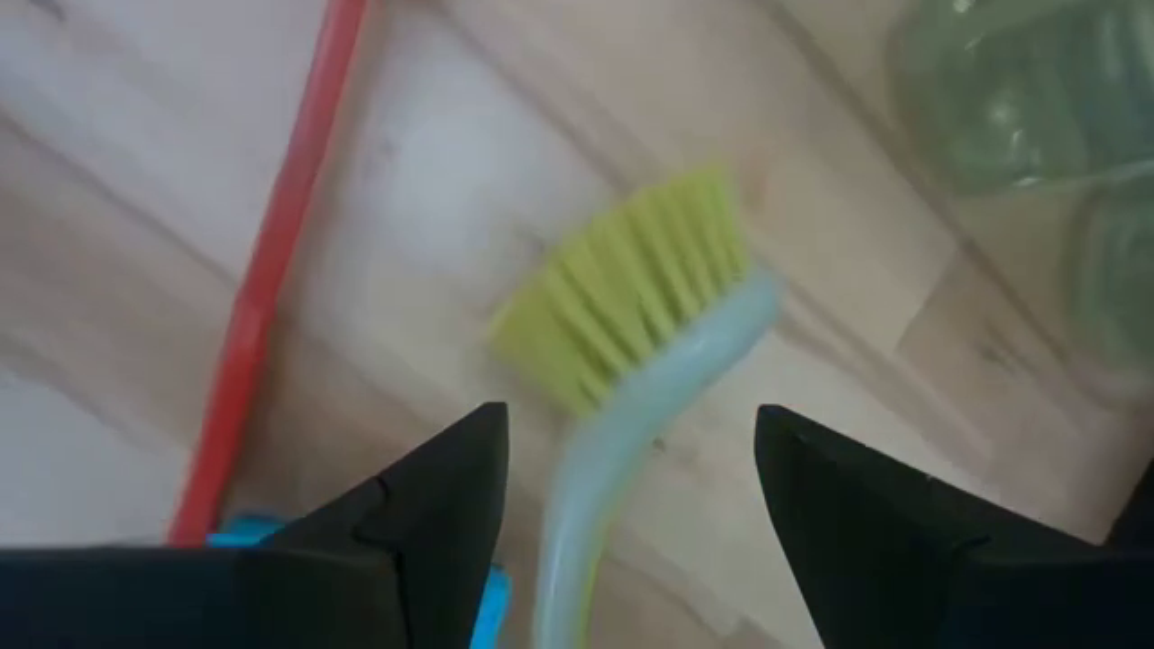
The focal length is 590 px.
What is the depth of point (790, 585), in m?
0.162
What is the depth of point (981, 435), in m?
0.176
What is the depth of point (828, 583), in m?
0.082
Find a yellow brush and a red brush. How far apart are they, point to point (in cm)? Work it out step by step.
Yellow brush: pixel (646, 305), depth ~ 15.0 cm
Red brush: pixel (255, 307), depth ~ 13.0 cm
Gap in the image plane ~ 9.0 cm
Depth gap = 15.0 - 13.0 = 2.0 cm
Distance = sqrt(gap in the image plane**2 + depth gap**2) = sqrt(9.0**2 + 2.0**2) = 9.2 cm
